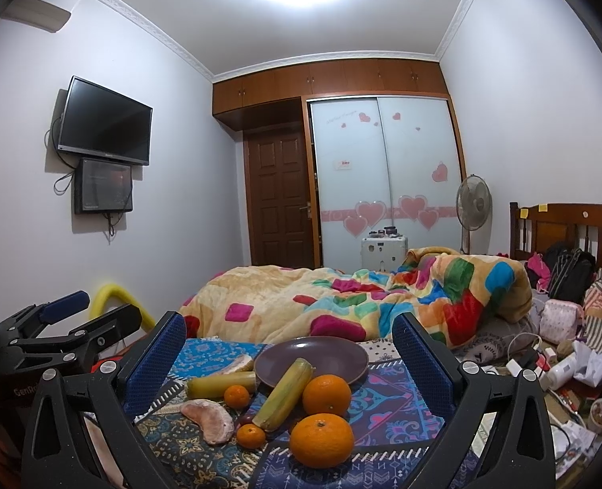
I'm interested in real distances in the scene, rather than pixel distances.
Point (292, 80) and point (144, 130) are 1.6 m apart.
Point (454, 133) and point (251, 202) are 2.5 m apart.
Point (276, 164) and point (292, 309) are 2.4 m apart.
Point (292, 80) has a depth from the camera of 2.1 m.
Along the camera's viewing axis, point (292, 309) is 0.8 m out.
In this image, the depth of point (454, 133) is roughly 1.9 m.
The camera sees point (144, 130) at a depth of 1.2 m.
